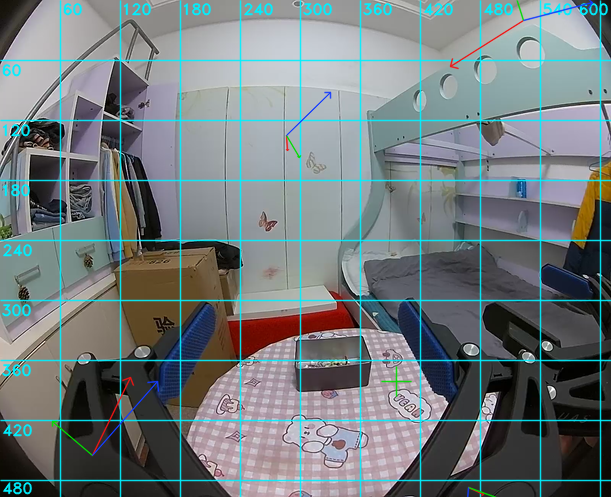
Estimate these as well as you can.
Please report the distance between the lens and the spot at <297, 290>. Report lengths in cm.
166 cm
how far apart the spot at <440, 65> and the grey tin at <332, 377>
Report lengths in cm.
260 cm
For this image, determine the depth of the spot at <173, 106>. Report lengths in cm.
125 cm
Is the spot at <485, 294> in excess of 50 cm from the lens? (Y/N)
Y
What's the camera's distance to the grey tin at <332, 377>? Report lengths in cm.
38 cm
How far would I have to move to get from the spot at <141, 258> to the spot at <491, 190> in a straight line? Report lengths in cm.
236 cm
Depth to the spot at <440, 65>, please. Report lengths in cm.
159 cm
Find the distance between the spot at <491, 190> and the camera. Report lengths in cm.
141 cm
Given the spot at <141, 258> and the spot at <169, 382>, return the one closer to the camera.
the spot at <169, 382>
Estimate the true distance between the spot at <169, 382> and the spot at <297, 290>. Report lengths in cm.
163 cm
